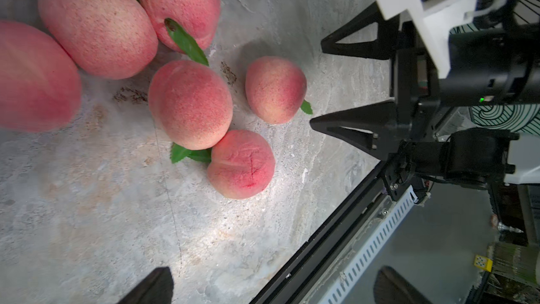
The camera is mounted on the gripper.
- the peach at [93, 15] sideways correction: Left by 13.3 centimetres
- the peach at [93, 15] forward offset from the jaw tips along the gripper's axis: 12.6 centimetres
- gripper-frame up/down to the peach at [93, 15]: Up by 10.1 centimetres
